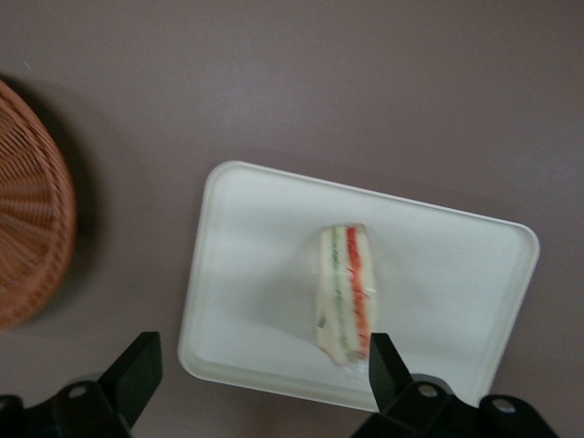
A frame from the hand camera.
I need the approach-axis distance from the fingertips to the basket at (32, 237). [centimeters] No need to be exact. 23 cm.
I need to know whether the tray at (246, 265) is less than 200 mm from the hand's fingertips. No.
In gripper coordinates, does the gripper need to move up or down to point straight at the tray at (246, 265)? Down.
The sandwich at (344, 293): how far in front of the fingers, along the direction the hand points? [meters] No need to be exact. 0.18 m.
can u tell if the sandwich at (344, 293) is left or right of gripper Right.
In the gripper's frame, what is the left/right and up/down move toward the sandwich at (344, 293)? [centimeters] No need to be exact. 6 cm to the right; 5 cm down.
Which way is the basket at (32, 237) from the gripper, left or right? Left.
